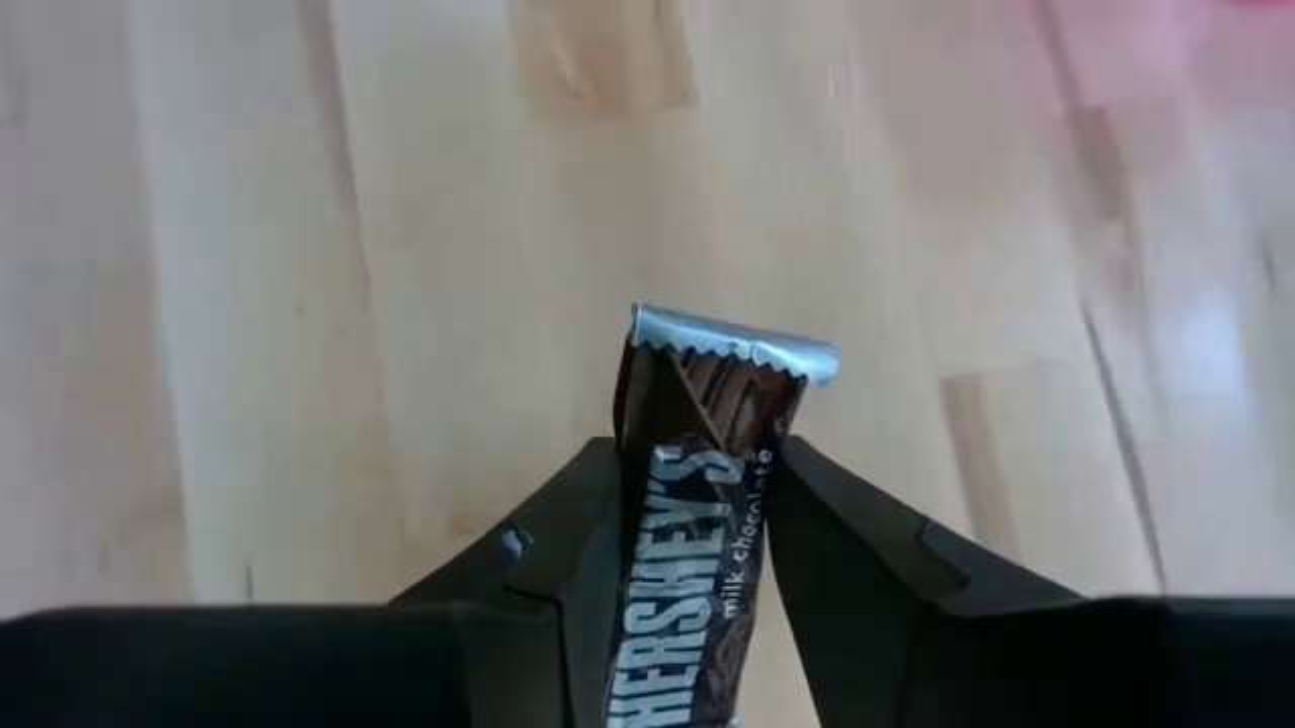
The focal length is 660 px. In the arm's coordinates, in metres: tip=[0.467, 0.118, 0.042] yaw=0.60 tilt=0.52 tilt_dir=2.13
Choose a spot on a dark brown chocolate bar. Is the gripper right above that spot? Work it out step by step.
Dark brown chocolate bar: pixel (717, 375)
Going straight down, the gripper lands at: (707, 472)
Error right in the picture: about -0.002 m
Error up in the picture: about 0.013 m
Picture right, in the arm's axes = (cos(yaw), sin(yaw)) = (cos(0.60), sin(0.60)) = (0.825, 0.565)
Picture up, in the arm's axes = (-sin(yaw), cos(yaw)) = (-0.565, 0.825)
Move = error right * picture right + error up * picture up = -0.002 * (0.825, 0.565) + 0.013 * (-0.565, 0.825) = (-0.009, 0.010) m
New position = tip + move = (0.467, 0.118) + (-0.009, 0.010) = (0.458, 0.128) m
Length of the move = sqrt((-0.009)^2 + 0.010^2) = 0.013 m
Lined up (within 0.02 m)? 0.013 < 0.02, so yes
